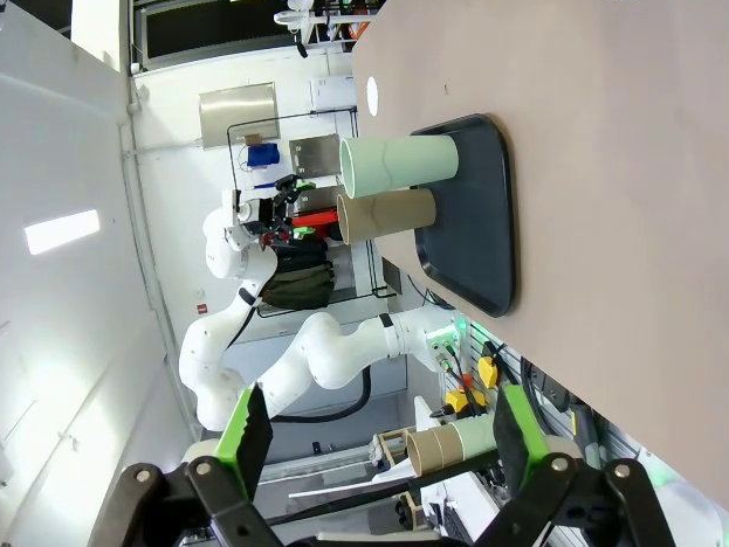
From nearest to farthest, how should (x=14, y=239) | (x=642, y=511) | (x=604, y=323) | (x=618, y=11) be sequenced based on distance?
1. (x=642, y=511)
2. (x=618, y=11)
3. (x=604, y=323)
4. (x=14, y=239)

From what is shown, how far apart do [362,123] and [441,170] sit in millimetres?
586

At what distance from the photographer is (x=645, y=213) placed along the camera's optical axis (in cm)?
27.7

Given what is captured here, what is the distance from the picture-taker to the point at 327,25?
301.9cm

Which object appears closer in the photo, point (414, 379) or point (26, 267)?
point (26, 267)

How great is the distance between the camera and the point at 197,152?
395.1 cm

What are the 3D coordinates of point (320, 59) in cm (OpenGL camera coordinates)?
(-46.6, 223.5, -400.5)

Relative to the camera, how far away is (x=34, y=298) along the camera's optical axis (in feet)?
6.106

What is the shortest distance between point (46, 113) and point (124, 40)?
1.755 metres

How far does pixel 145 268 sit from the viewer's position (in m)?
3.819

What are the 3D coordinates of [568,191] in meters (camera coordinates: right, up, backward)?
(0.195, 0.080, -0.369)

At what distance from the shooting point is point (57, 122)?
2213 millimetres

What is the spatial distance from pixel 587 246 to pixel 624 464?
0.309 m

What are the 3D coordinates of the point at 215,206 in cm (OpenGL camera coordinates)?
(-151.7, 69.3, -411.3)

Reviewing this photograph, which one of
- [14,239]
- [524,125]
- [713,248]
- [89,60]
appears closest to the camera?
[713,248]

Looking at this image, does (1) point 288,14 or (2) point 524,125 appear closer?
(2) point 524,125

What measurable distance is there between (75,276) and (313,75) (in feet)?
9.778

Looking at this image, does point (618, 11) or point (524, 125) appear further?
point (524, 125)

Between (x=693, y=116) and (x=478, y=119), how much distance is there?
297 mm

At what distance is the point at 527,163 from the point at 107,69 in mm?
3944

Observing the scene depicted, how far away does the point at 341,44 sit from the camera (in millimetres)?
3767

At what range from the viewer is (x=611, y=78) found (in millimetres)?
276

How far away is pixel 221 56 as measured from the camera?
3.761 m
